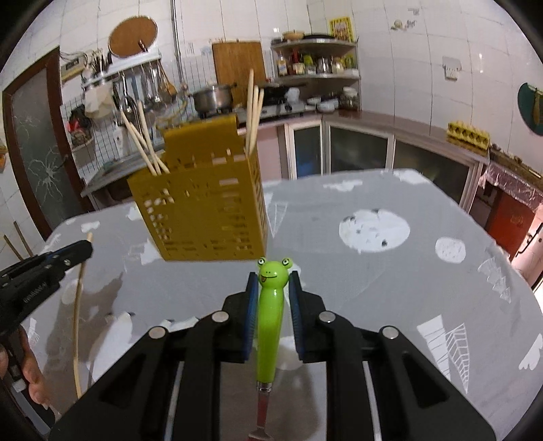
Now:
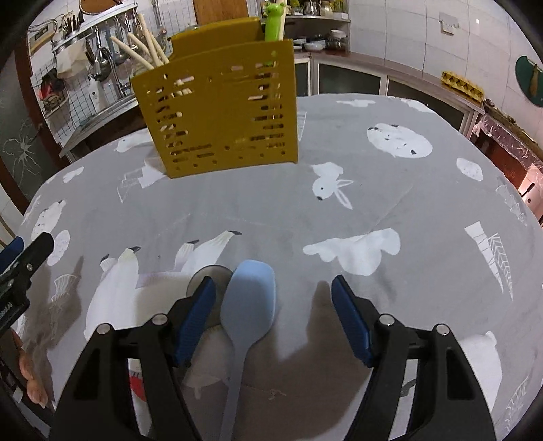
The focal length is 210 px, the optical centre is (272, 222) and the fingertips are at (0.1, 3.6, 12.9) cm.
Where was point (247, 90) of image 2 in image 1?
[218, 203]
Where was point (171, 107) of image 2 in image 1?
[159, 210]
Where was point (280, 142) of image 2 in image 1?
[247, 245]
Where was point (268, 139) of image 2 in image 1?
[238, 242]
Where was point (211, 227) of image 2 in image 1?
[185, 311]
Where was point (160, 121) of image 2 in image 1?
[152, 219]
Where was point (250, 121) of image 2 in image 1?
[222, 227]
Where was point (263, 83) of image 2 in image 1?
[230, 199]
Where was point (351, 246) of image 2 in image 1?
[287, 345]
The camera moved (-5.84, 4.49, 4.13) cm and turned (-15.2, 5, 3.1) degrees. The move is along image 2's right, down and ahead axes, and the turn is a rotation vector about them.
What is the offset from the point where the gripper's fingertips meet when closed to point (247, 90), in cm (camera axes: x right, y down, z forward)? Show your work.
Same point in image 1: (218, 203)
Lens distortion: noticeable, but triangulation still works here
Without the rotation = (218, 203) rotated by (15.2, -5, -3.1) degrees = (191, 146)
Shift in x = 191 - 247 = -56 px
Pixels from centre = 191 - 272 = -81 px
Depth = (focal length × move right - pixels from centre × move ahead) / shift = (210 × (-5.84) - (-81) × 4.13) / (-56) = (-1226.4 - (-334.53)) / (-56) = -891.87 / (-56) = 15.9 cm
Right of the camera ≈ -2.2 cm
Down from the camera ≈ -11.8 cm
From the fingertips = (right, down, depth) - fingertips = (-2.2, -11.8, 15.9) - (0.1, 3.6, 12.9) = (-2.3, -15.4, 3.0) cm
Between the fingers? no
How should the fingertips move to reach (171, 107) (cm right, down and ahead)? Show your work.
Same point in image 1: (159, 210)
Lens distortion: too large to triangulate
Depth by eye ≈ 15.8 cm
Right of the camera ≈ -9.5 cm
Down from the camera ≈ -10.9 cm
From the fingertips = (right, down, depth) - fingertips = (-9.5, -10.9, 15.8) - (0.1, 3.6, 12.9) = (-9.6, -14.5, 2.9) cm
Between the fingers? no
